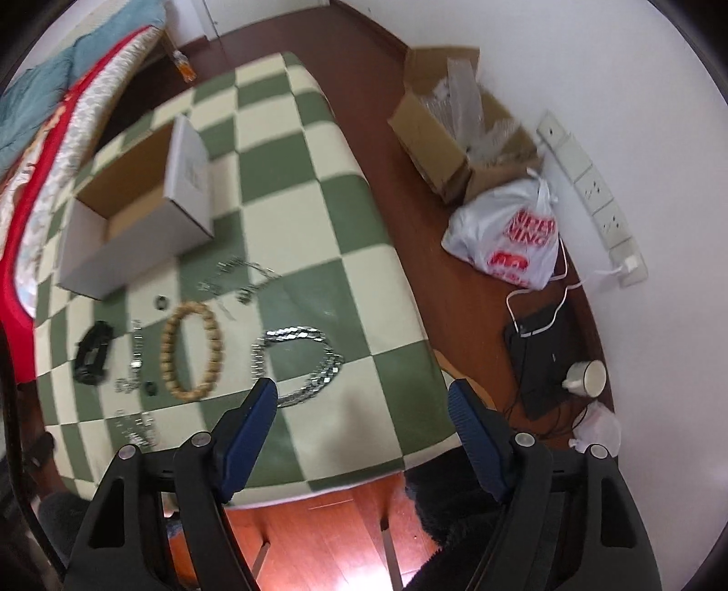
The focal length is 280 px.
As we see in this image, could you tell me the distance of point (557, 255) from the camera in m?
0.599

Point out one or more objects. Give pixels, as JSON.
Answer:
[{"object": "bracelet", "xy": [192, 339]}]

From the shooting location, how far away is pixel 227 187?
23.5 cm

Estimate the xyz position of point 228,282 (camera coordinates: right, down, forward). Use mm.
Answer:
(-112, -23, 215)

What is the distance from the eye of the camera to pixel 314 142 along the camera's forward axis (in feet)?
0.797

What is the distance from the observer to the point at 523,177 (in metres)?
0.530

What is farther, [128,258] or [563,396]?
[563,396]

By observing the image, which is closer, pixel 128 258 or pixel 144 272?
pixel 128 258

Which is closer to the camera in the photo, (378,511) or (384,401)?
(384,401)

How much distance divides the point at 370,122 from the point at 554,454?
98.6cm

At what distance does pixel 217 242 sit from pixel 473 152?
70.4 cm

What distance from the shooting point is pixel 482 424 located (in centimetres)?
7.6

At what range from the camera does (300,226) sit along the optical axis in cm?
22.3

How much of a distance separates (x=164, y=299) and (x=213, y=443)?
20.6 centimetres

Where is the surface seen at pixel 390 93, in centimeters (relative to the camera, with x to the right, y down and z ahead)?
(10.7, -82.0, 82.9)

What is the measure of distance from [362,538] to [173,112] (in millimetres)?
965

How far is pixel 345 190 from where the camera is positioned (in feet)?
0.753

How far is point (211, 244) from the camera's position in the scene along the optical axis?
0.223m
